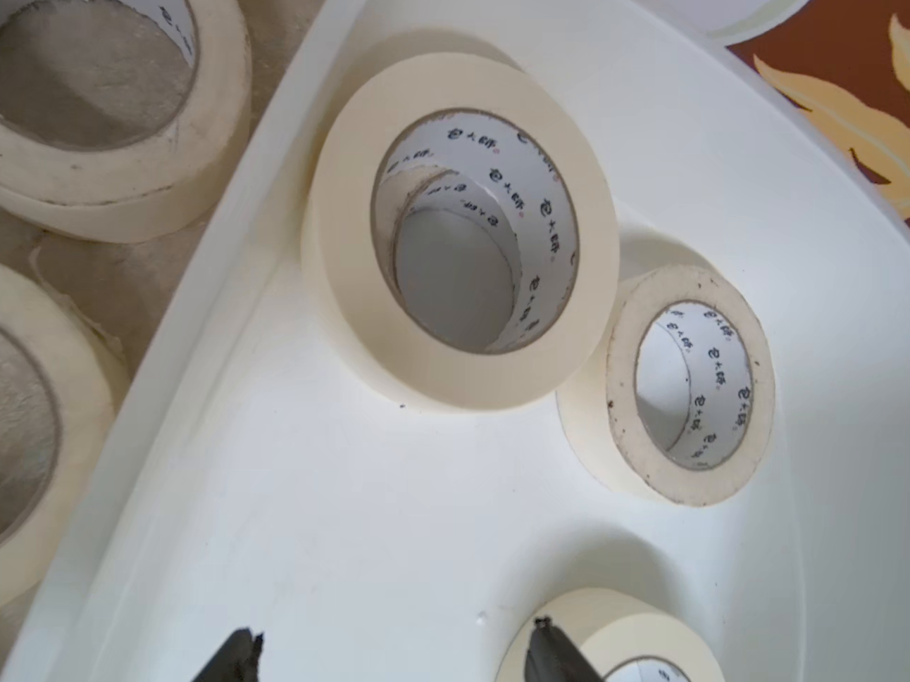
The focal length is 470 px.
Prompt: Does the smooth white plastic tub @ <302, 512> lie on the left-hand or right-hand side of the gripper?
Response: left

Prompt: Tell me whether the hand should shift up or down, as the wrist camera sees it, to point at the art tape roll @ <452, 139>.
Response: up

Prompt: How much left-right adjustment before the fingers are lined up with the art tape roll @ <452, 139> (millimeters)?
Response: 19 millimeters right

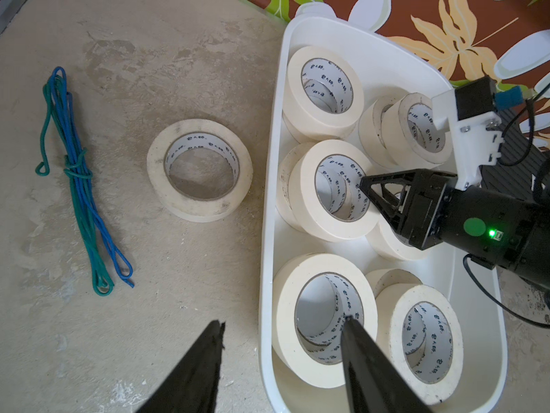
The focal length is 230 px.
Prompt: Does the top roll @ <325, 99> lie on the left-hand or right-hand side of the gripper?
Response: right

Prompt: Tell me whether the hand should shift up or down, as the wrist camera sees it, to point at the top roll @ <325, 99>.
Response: up

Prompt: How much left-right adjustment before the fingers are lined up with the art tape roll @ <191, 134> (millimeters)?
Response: 110 millimeters left

